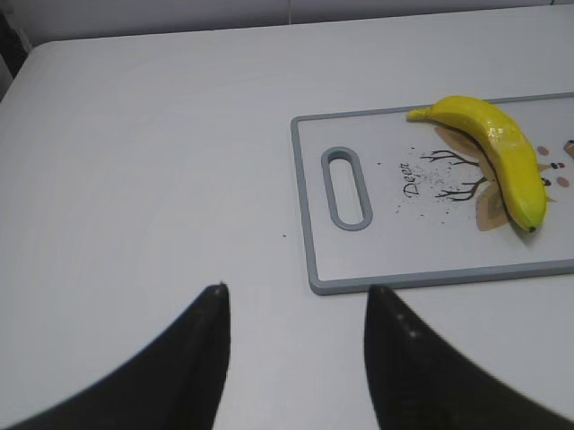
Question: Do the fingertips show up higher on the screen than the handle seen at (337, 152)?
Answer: No.

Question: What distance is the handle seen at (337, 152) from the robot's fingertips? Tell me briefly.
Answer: I'd put it at 36.6 cm.

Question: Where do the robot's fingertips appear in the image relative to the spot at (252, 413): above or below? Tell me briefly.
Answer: The robot's fingertips appear above the spot at (252, 413) in the image.

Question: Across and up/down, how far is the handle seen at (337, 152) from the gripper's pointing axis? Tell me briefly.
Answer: You'd move 4.7 cm right and 4.4 cm down.

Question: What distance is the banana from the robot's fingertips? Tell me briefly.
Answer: I'd put it at 37.8 cm.

